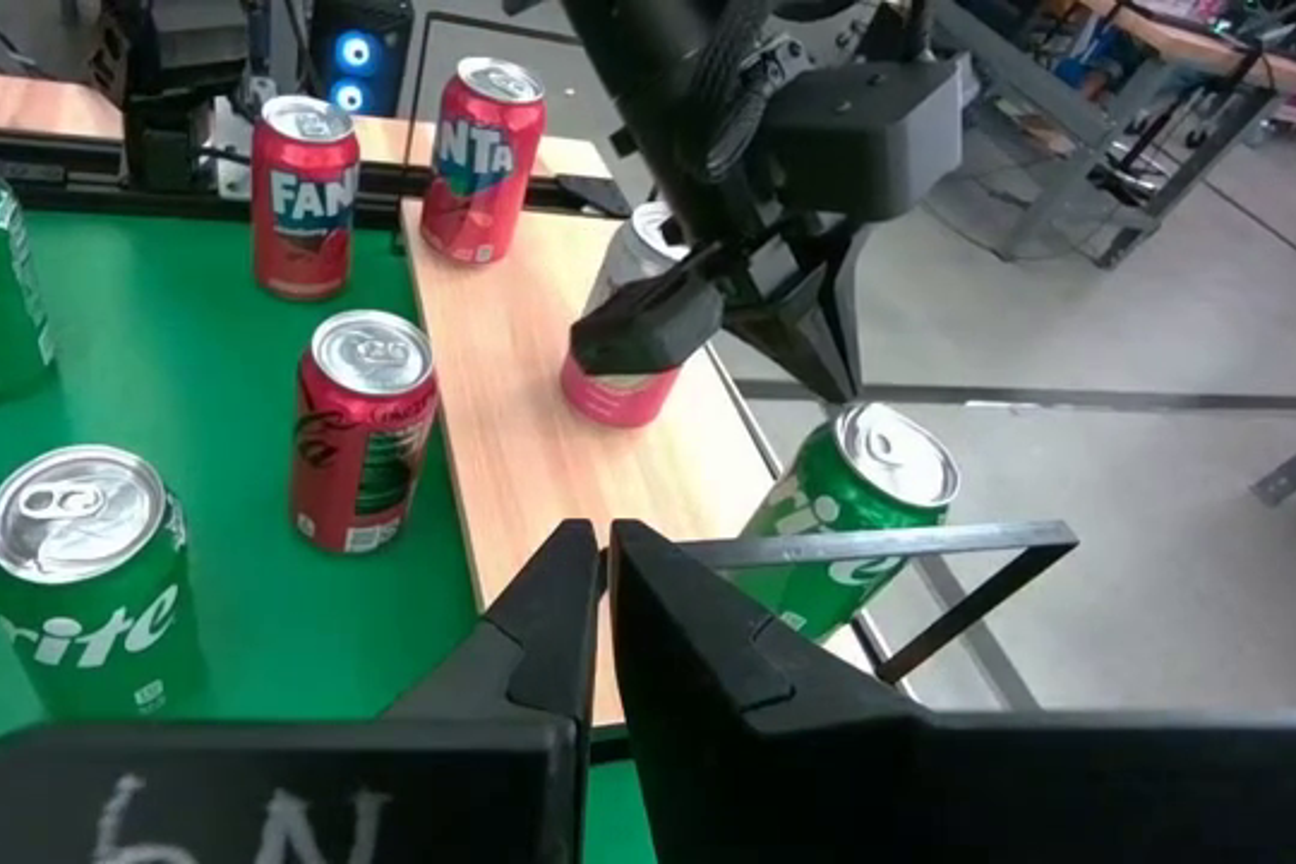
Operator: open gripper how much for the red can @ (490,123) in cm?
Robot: 6.0 cm
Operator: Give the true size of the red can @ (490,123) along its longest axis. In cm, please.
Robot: 12.5 cm
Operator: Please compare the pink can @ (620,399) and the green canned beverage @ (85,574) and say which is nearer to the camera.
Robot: The green canned beverage
